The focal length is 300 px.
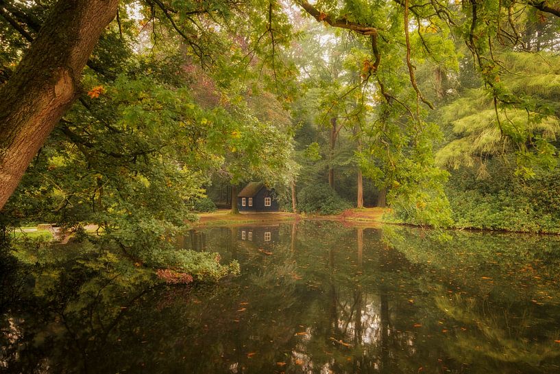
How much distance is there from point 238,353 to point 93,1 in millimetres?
5325

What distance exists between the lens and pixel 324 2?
4.65 metres

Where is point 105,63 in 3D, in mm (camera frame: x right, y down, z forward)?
(-3536, -2496, 6105)

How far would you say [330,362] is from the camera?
5027 millimetres

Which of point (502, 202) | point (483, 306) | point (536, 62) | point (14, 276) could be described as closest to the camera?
point (483, 306)

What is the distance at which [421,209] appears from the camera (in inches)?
162

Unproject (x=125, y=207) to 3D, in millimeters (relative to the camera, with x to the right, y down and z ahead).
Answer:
(-3542, 472, 6930)

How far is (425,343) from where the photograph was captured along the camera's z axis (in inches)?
222

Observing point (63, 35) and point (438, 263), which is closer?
point (63, 35)

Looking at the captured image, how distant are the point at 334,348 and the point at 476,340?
2.72m

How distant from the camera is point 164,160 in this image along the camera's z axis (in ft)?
24.0

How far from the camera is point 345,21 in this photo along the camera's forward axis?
4.09 metres

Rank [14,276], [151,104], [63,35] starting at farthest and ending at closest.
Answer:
1. [14,276]
2. [151,104]
3. [63,35]

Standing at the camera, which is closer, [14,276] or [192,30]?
[192,30]

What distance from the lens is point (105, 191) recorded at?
668 centimetres

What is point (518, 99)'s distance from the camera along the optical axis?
3434 mm

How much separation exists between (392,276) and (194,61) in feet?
28.5

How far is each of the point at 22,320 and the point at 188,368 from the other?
4.29 metres

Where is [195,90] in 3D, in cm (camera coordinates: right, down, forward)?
(-542, -621, 1939)

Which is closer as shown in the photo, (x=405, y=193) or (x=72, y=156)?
(x=405, y=193)

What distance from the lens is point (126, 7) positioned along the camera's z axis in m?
7.01

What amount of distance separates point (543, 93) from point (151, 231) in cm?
2332

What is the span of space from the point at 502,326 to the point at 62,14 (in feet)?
28.3
